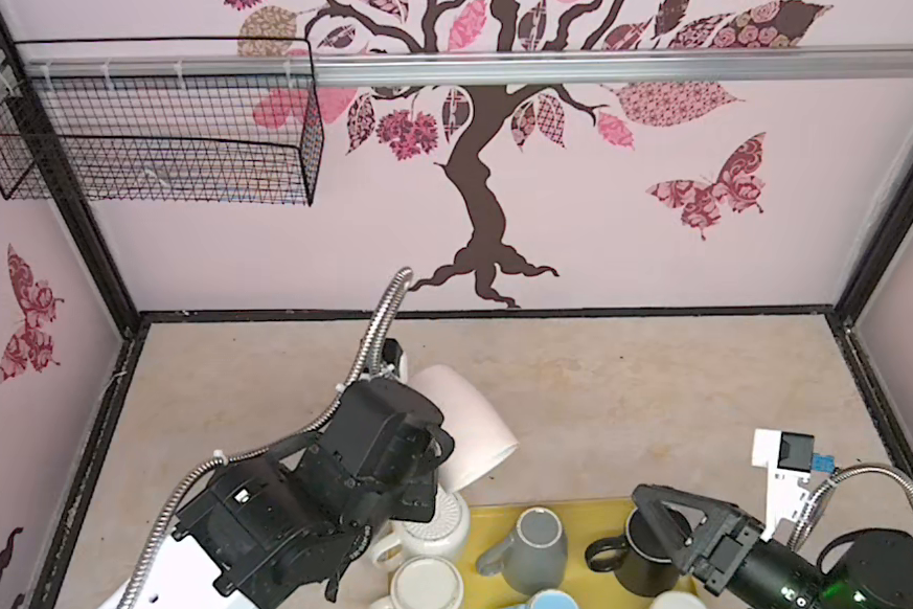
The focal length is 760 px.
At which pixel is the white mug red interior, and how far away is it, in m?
(424, 593), 0.851 m
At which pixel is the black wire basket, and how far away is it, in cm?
(124, 111), 96.0 cm
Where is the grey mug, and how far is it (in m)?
(530, 561), 0.880 m
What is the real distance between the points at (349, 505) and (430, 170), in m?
0.717
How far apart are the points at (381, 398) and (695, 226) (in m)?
0.848
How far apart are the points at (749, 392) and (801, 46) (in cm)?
47.3
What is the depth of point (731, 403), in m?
1.131
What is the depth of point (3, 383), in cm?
94.4
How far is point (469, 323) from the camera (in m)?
1.237
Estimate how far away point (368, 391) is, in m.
0.487
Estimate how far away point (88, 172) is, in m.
1.083
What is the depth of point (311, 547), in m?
0.453
